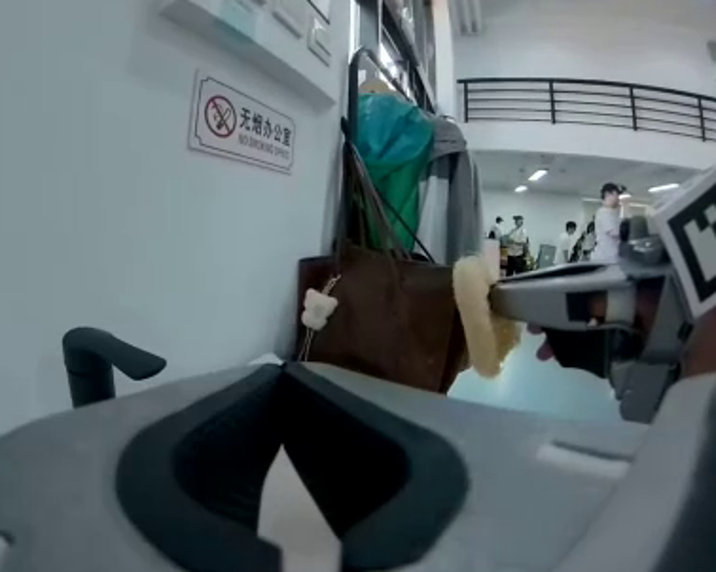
Measured from the camera, the surface at (262, 338) is 0.560 m away.
The depth of the sponge at (483, 315) is 0.227 m.
From the lens, the surface at (446, 88) is about 3.512 m away.
The surface at (419, 84) lies at roughly 2.579 m from the camera.
The distance between the camera and the surface at (273, 36) comes out to 0.337 m.
The camera is separated from the surface at (228, 160) by 0.376 m.
In this image, the depth of the surface at (493, 160) is roughly 5.061 m.
